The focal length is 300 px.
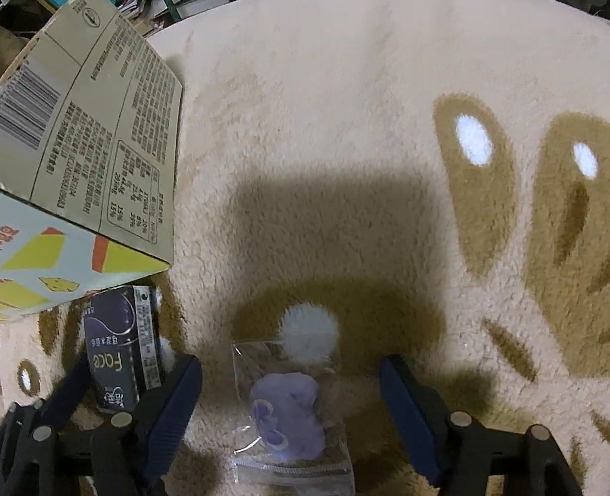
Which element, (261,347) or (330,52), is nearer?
(261,347)

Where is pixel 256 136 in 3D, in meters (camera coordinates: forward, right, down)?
(0.149, -0.025, -0.059)

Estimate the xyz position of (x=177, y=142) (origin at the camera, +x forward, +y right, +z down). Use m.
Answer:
(0.161, -0.076, -0.065)

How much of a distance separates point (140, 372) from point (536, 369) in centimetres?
18.0

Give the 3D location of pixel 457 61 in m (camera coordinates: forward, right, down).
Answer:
(0.139, 0.093, -0.116)

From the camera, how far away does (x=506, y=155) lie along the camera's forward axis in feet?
0.390

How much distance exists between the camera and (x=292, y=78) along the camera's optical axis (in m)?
0.158

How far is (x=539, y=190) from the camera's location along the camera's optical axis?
11.1cm

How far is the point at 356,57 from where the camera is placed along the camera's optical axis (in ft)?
0.504

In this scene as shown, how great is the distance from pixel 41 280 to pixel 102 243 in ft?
0.191

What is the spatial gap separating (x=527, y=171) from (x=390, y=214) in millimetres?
79

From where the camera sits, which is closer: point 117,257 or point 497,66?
point 117,257

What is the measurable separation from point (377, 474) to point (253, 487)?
0.194 feet

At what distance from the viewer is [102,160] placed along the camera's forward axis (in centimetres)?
9.6

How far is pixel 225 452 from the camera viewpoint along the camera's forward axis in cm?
11.3

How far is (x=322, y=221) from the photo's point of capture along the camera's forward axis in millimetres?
131

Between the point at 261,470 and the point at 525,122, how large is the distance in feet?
0.726

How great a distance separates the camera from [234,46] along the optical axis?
0.184 m

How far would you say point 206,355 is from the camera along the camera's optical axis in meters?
0.126

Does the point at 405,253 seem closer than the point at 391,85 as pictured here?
Yes

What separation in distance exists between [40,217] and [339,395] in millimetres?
129
